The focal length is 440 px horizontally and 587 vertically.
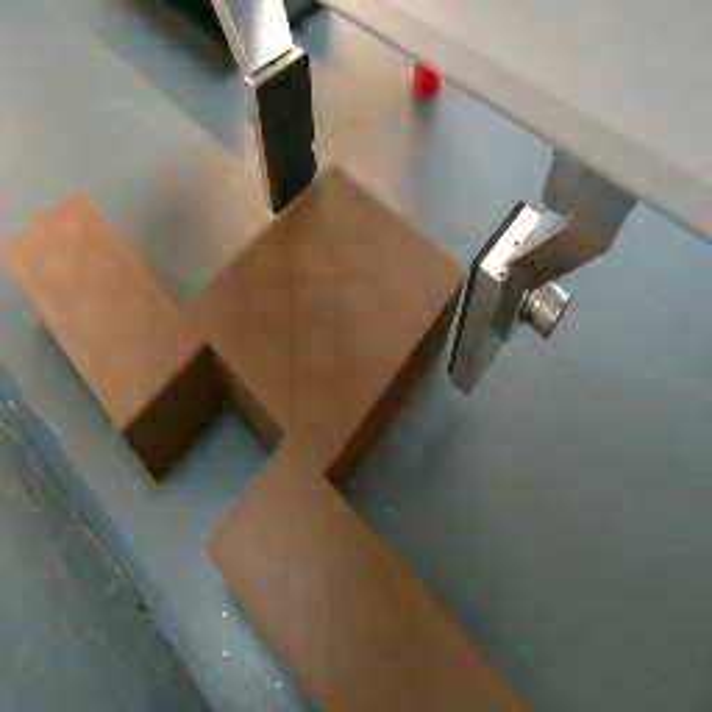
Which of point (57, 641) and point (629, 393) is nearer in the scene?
point (57, 641)

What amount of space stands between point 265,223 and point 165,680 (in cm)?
13.3

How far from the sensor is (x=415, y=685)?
3.74 inches

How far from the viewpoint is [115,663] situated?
0.107m

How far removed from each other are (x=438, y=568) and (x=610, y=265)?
12.8 cm

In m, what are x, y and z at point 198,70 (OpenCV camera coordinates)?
(-0.081, -0.116, 0.233)

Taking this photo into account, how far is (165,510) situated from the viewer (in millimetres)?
139

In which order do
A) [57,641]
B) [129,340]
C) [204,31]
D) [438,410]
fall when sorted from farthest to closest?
[204,31] > [438,410] > [129,340] > [57,641]

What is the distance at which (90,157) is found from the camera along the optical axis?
0.669ft

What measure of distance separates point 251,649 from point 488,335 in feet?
0.318

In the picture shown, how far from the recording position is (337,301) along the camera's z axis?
137mm

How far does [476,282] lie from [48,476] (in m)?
0.137

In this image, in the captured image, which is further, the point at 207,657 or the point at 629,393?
the point at 629,393

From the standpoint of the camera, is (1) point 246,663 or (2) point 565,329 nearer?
(1) point 246,663

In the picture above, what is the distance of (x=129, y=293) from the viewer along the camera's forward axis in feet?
0.445

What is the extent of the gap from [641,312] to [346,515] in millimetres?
145

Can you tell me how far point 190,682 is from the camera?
0.117 metres

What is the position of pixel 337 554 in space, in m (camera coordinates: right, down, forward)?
(-0.002, 0.037, 0.106)

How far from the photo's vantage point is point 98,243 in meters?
0.144

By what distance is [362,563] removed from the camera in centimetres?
10.5

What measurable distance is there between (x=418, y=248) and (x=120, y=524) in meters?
0.118

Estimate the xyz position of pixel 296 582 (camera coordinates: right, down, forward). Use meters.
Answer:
(-0.012, 0.041, 0.103)

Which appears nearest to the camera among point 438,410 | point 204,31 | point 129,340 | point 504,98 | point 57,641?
point 504,98
